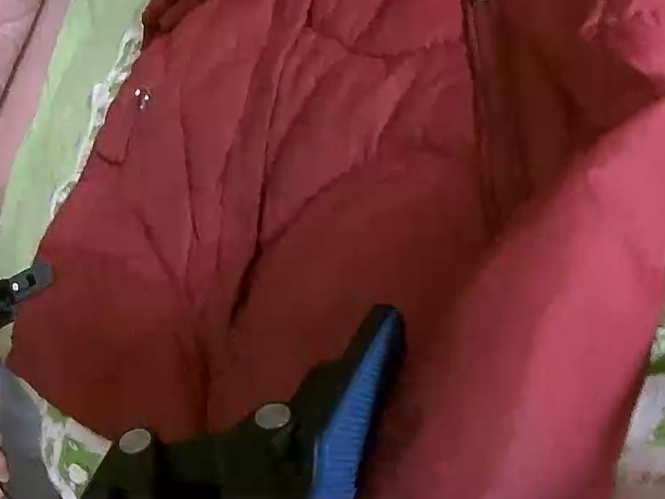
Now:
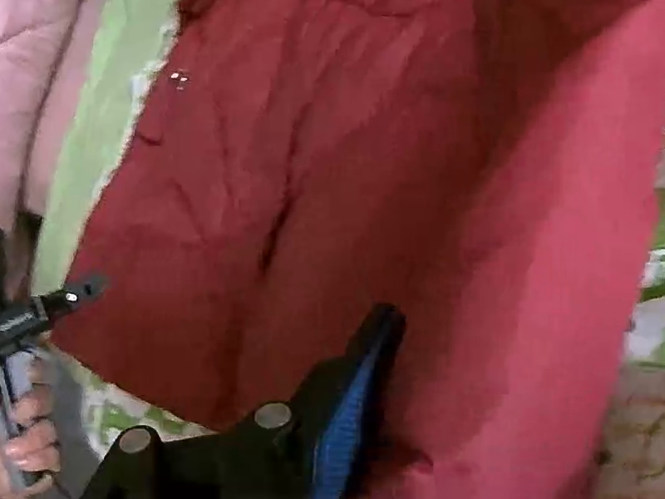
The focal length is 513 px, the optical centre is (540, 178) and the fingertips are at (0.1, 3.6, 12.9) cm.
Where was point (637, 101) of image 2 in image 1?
[652, 168]
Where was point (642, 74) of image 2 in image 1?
[656, 140]
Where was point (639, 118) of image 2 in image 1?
[653, 186]
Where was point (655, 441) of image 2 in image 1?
out of view
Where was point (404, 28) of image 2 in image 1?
[390, 72]
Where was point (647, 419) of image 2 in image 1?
out of view
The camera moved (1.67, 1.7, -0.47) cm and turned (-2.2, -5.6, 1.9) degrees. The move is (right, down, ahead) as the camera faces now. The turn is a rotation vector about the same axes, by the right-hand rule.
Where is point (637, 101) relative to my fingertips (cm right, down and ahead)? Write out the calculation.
In image 1: (652, 168)
Lens distortion: small
Corrected for the turn = (652, 168) rotated by (2.2, 5.6, -1.9) degrees = (705, 143)
Disparity in x = 705 - 637 = 68 px
Pixels from centre = 705 - 540 = 165 px
Depth = (focal length * move right - pixels from centre * move ahead) / disparity = (513 * 1.67 - 165 * (-0.47)) / 68 = (856.71 - (-77.55)) / 68 = 934.26 / 68 = 13.7 cm
Right of the camera = (x - centre x) * depth / focal length = (637 - 540) * 13.7 / 513 = 2.6 cm
Down from the camera = (y - centre y) * depth / focal length = (101 - 178) * 13.7 / 513 = -2.1 cm
From the fingertips = (right, down, depth) - fingertips = (2.6, -2.1, 13.7) - (0.1, 3.6, 12.9) = (2.5, -5.7, 0.8) cm
Between the fingers? no
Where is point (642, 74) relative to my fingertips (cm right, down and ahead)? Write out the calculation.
In image 1: (656, 140)
Lens distortion: small
Corrected for the turn = (656, 140) rotated by (2.2, 5.6, -1.9) degrees = (709, 114)
Disparity in x = 709 - 642 = 67 px
Pixels from centre = 709 - 540 = 169 px
Depth = (focal length * move right - pixels from centre * move ahead) / disparity = (513 * 1.67 - 169 * (-0.47)) / 67 = (856.71 - (-79.43)) / 67 = 936.14 / 67 = 14.0 cm
Right of the camera = (x - centre x) * depth / focal length = (642 - 540) * 14.0 / 513 = 2.8 cm
Down from the camera = (y - centre y) * depth / focal length = (74 - 178) * 14.0 / 513 = -2.8 cm
From the fingertips = (right, down, depth) - fingertips = (2.8, -2.8, 14.0) - (0.1, 3.6, 12.9) = (2.7, -6.4, 1.1) cm
Between the fingers? no
